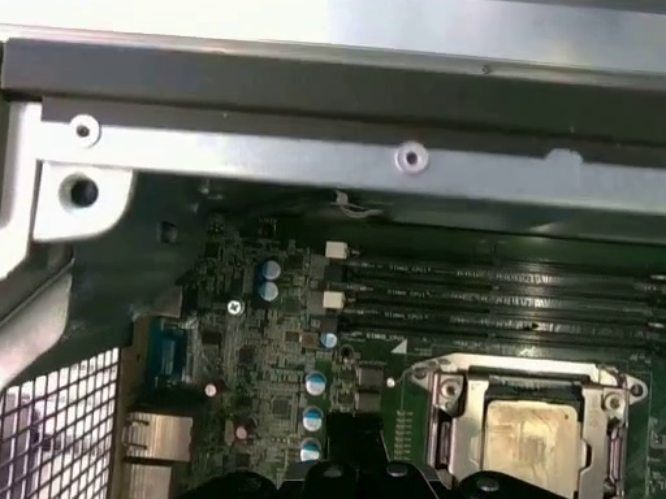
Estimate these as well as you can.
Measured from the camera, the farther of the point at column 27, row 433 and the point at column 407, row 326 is the point at column 407, row 326.
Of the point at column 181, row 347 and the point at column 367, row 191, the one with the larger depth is the point at column 181, row 347.
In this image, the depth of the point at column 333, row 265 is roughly 8.3 inches.
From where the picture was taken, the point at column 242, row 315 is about 8.8 inches away.
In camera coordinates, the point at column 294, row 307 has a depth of 8.8 inches.
